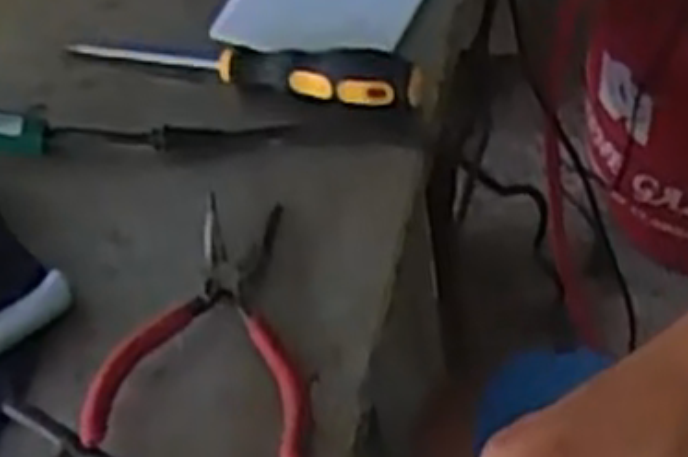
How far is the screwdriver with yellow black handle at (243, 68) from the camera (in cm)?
72.9
